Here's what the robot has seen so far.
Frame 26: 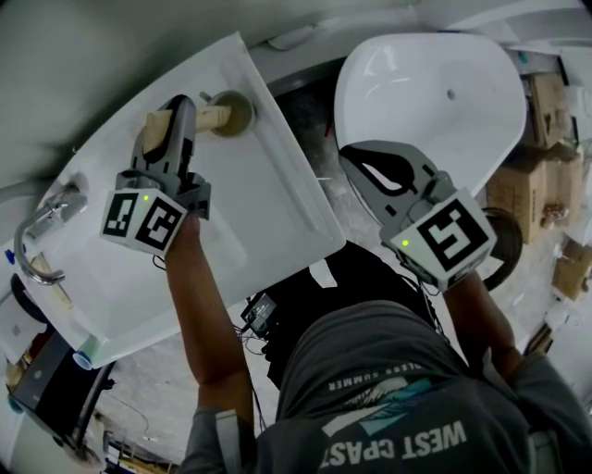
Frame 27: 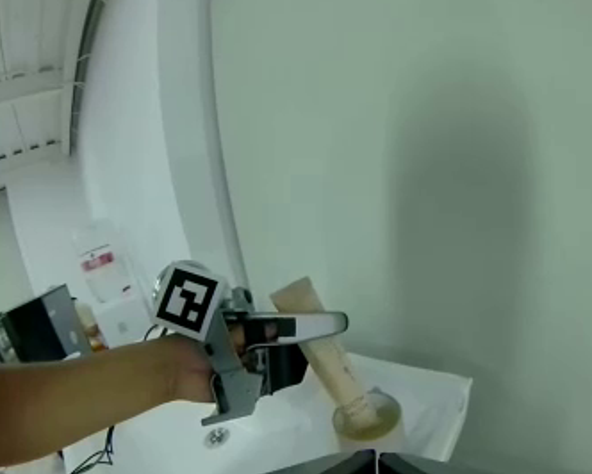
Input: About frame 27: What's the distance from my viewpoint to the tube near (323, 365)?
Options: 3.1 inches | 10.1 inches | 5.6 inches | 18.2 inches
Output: 10.1 inches
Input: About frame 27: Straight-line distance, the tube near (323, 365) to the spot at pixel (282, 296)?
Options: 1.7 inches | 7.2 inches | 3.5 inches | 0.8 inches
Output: 3.5 inches
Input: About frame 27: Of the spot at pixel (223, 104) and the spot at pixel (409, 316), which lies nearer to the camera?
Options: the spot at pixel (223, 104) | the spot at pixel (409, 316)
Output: the spot at pixel (409, 316)
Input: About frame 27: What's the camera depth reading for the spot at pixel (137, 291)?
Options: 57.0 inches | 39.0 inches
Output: 57.0 inches
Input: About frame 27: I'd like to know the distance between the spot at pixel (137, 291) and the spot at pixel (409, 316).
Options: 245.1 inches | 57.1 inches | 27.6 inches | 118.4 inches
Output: 57.1 inches
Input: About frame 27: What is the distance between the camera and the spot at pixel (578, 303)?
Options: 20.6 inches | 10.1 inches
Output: 10.1 inches
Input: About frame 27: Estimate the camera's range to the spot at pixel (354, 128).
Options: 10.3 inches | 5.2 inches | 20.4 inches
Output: 20.4 inches
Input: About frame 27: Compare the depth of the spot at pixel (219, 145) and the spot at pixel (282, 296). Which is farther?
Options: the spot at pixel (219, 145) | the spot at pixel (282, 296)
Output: the spot at pixel (219, 145)
